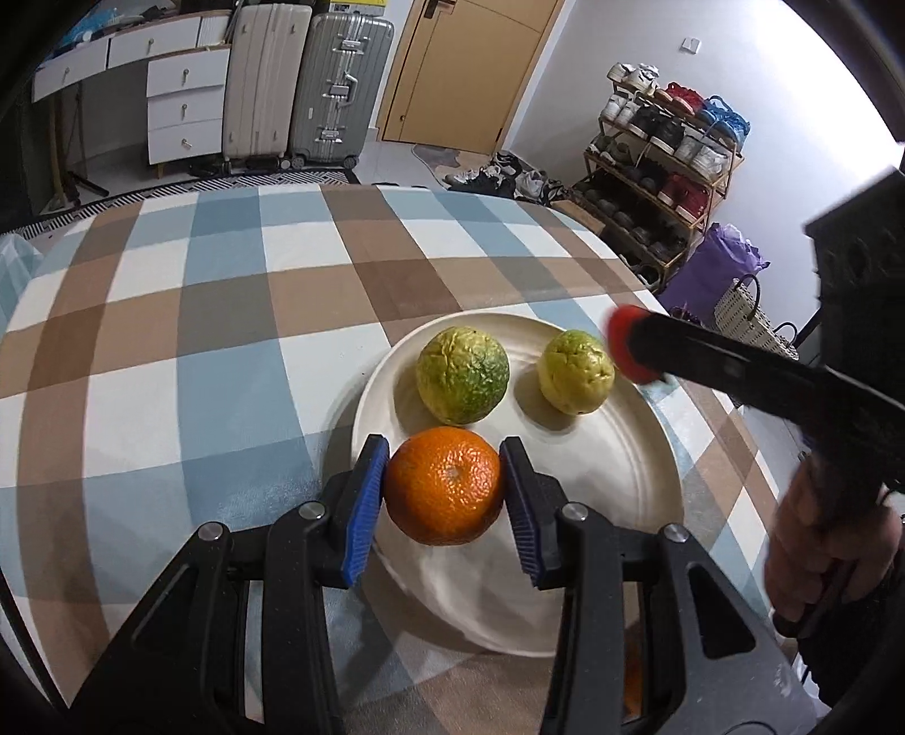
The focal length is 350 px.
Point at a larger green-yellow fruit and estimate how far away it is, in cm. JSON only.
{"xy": [462, 375], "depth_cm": 15.7}
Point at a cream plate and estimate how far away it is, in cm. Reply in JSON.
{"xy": [634, 464], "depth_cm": 20.1}
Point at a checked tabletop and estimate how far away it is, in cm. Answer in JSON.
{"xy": [227, 316], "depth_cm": 18.7}
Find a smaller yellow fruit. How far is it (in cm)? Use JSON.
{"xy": [576, 370], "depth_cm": 18.6}
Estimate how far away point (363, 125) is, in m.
1.286
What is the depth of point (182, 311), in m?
0.177
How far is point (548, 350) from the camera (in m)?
0.204
